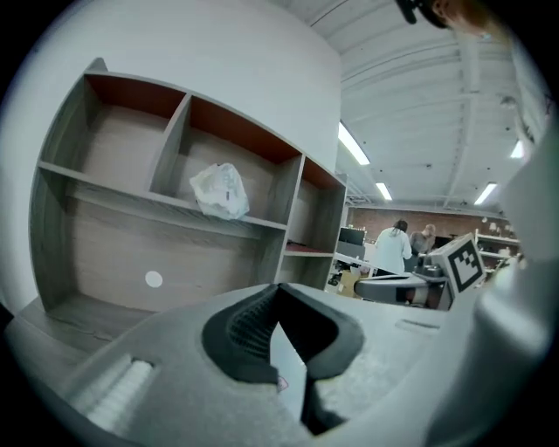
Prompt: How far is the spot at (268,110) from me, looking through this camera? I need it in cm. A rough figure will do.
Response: The camera is 41 centimetres from the spot at (268,110).

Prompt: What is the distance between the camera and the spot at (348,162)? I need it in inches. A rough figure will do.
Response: About 110 inches.

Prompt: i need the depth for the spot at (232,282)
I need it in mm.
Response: Estimated at 398 millimetres.

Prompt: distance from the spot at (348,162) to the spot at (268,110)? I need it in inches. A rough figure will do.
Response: My estimate is 121 inches.

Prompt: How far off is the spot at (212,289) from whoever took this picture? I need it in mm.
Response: It's 360 millimetres away.

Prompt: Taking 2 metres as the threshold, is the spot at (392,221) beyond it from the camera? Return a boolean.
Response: True

